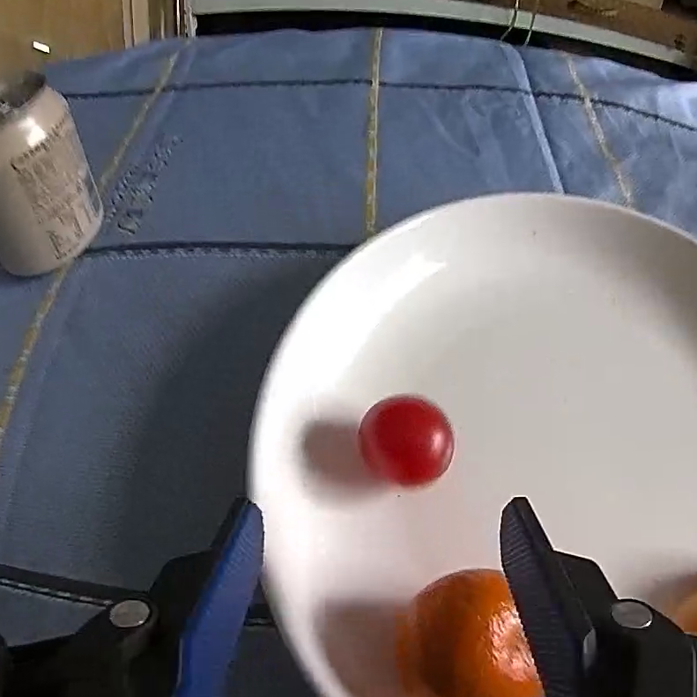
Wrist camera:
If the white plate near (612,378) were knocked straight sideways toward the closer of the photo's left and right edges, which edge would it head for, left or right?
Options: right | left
right
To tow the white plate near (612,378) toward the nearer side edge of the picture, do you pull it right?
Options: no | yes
yes
